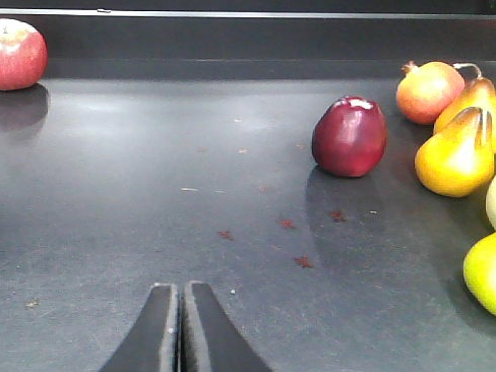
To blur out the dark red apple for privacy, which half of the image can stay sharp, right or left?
Left
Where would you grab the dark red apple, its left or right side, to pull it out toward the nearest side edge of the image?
Right
